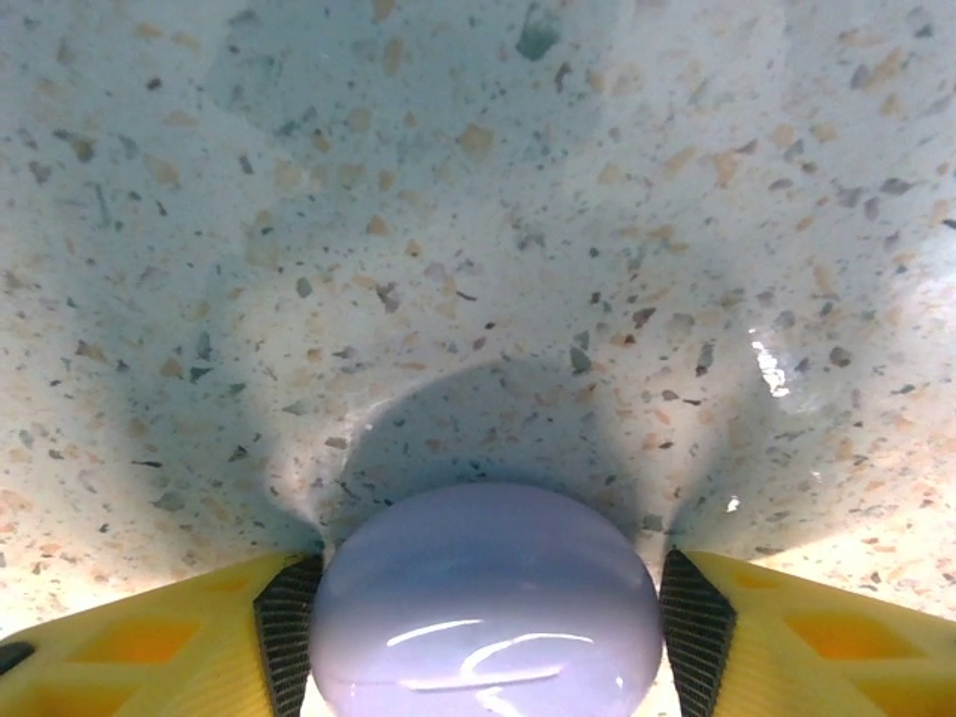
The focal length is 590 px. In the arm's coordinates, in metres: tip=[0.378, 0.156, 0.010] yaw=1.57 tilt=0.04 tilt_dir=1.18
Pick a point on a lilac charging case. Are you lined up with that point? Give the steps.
Lilac charging case: at (486, 596)
Spot straight below the gripper: (488, 581)
Error right in the image: about -0.001 m
Error up in the image: about 0.014 m, after correcting for the viewing angle (in raw pixels, the point is below the landing spot)
Image right, in the arm's axes = (cos(yaw), sin(yaw)) = (cos(1.57), sin(1.57)) = (0.001, 1.000)
Image up, in the arm's axes = (-sin(yaw), cos(yaw)) = (-1.000, 0.001)
Move = error right * image right + error up * image up = -0.001 * (0.001, 1.000) + 0.014 * (-1.000, 0.001) = (-0.014, -0.001) m
Goal = tip + move = (0.378, 0.156) + (-0.014, -0.001) = (0.364, 0.155) m
Distance to move = sqrt((-0.014)^2 + (-0.001)^2) = 0.014 m
Lined up (within 0.02 m)? 0.014 < 0.02, so yes
